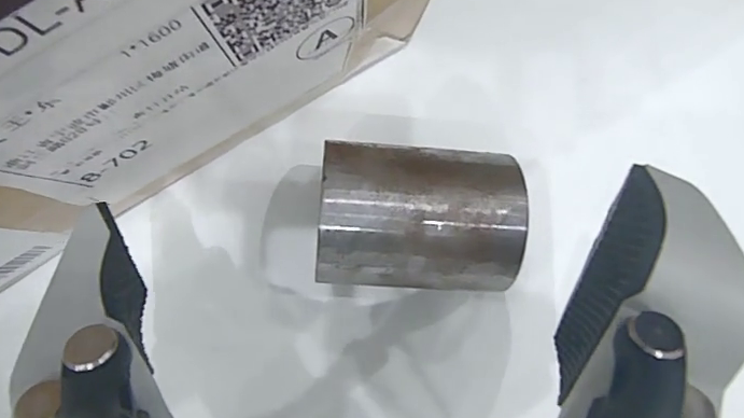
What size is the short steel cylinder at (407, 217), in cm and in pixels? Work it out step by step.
Real span ~ 5.1 cm
Edge pixels: (319, 211), (528, 226)
Span in the image = sqrt((528 - 319)**2 + (226 - 211)**2) = 210 px
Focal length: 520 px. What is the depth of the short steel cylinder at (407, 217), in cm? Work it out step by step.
Depth = focal length * real span / span in the image = 520 * 5.1 / 210 = 12.6 cm
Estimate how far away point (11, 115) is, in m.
0.075
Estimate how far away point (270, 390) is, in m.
0.143
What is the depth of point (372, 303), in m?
0.150
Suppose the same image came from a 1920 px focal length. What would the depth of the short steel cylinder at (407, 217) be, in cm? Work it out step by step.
Depth = focal length * real span / span in the image = 1920 * 5.1 / 210 = 46.6 cm
